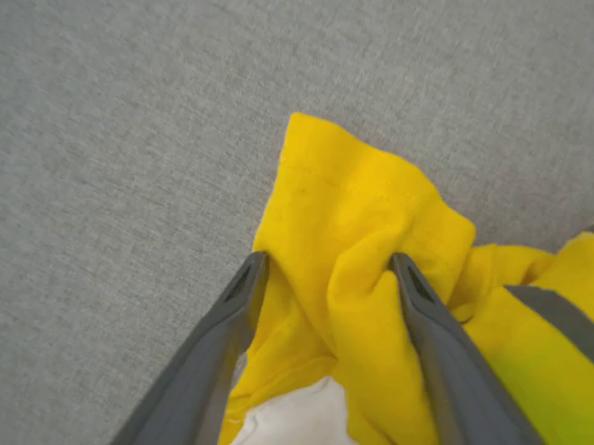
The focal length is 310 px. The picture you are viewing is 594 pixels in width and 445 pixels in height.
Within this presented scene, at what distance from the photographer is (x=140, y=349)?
111mm

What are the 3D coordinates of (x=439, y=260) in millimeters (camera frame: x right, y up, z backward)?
(49, -13, -101)

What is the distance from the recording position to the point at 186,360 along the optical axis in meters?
0.07

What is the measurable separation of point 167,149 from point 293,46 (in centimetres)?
6.0

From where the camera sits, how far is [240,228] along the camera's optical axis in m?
0.11

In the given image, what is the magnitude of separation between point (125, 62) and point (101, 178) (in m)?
0.04

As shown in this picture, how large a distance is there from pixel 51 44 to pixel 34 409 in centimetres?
13.4

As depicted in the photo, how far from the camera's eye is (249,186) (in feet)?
0.36

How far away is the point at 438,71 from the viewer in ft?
0.38

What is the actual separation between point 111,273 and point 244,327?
59mm

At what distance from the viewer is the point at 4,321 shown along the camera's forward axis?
0.12 metres

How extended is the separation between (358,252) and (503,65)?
0.10 meters

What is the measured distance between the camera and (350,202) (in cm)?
10.2

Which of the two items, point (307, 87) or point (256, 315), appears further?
point (307, 87)

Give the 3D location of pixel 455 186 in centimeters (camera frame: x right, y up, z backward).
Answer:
(6.0, 1.4, -11.1)

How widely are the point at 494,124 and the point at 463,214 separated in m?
0.04

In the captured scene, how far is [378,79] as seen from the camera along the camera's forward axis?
114 millimetres

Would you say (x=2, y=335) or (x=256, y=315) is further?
(x=2, y=335)

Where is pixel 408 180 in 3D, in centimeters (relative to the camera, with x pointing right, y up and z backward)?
(3.8, 1.4, -10.1)

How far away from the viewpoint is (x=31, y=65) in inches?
4.52
